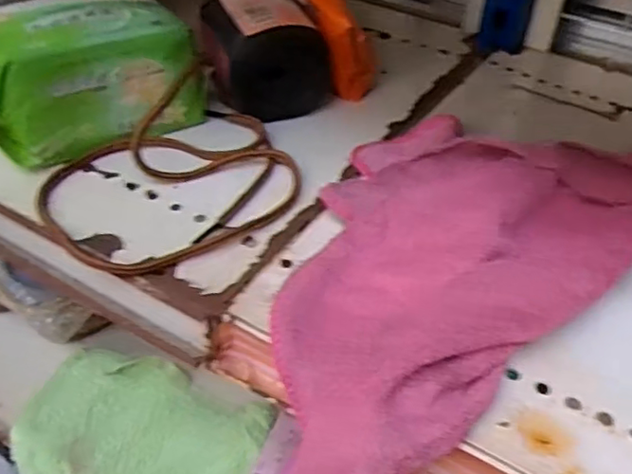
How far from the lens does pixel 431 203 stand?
0.973 feet

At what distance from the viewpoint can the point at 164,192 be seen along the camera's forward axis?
337 millimetres

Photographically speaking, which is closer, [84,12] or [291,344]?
[291,344]

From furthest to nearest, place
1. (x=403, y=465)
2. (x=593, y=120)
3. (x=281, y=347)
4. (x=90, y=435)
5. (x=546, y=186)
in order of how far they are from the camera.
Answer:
1. (x=90, y=435)
2. (x=593, y=120)
3. (x=546, y=186)
4. (x=281, y=347)
5. (x=403, y=465)

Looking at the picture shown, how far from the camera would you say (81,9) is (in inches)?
14.06

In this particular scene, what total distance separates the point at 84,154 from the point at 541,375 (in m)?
0.26

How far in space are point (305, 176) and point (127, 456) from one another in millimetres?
329

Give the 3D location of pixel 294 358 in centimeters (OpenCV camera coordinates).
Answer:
(-0.9, 5.0, 25.2)

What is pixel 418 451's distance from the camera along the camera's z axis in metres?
0.22

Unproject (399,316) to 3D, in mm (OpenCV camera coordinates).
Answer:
(35, 33, 261)

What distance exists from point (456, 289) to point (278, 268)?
0.08 m

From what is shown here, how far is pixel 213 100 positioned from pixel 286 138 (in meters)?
0.06

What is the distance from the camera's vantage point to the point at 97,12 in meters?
0.35

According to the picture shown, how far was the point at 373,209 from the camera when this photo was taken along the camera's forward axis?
0.30 meters

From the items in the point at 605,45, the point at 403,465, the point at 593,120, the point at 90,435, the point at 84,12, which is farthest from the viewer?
the point at 90,435

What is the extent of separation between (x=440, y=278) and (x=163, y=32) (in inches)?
7.76

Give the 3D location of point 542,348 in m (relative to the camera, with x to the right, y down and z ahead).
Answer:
(0.096, 0.047, 0.262)

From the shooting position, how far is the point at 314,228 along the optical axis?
0.32 m

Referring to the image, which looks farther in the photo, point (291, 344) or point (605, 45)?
point (605, 45)

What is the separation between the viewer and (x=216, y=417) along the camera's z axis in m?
0.57

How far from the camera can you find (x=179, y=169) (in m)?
0.34

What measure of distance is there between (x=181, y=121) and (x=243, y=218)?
0.10m

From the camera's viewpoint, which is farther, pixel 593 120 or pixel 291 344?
pixel 593 120
